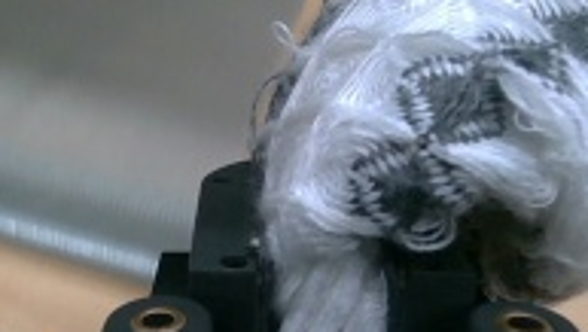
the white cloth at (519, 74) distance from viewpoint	0.076 metres
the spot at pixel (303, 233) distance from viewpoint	0.082 metres
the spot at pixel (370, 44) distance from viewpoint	0.081 metres
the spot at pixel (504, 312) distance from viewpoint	0.077 metres
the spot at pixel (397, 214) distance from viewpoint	0.079 metres
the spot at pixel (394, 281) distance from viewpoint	0.081 metres
